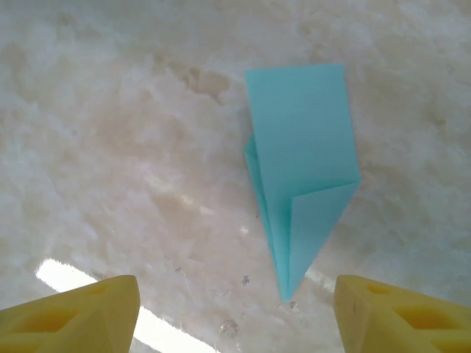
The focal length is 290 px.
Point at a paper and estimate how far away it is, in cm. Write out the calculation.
Location: (318, 134)
Opposite edges: (287, 67), (316, 253)
Size in pixels = √((316 - 287)² + (253 - 67)²) = 188 px
Actual size ≈ 16.7 cm
Depth = focal length · actual size / size in pixels = 290 · 16.7 / 188 = 25.8 cm
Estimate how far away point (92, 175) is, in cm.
25.2
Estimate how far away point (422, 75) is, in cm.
28.0
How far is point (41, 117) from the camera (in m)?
0.256
